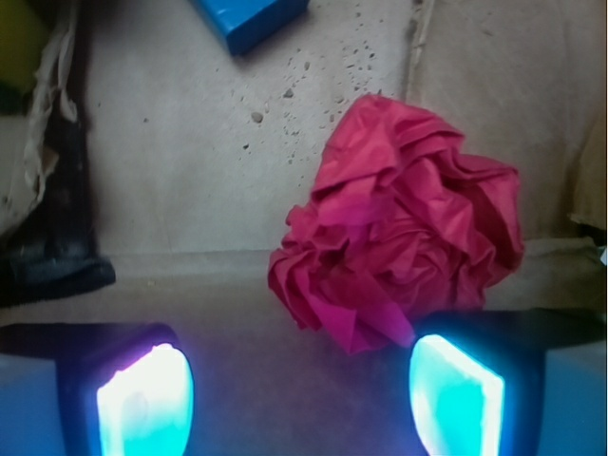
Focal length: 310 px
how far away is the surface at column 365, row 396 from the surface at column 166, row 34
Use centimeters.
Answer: 13.3 centimeters
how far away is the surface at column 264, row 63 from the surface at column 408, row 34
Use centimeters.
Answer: 4.6 centimeters
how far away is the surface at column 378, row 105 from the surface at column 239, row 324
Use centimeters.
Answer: 7.6 centimeters
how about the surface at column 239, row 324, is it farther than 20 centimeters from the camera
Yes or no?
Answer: No
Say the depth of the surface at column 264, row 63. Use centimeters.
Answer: 9.7 centimeters
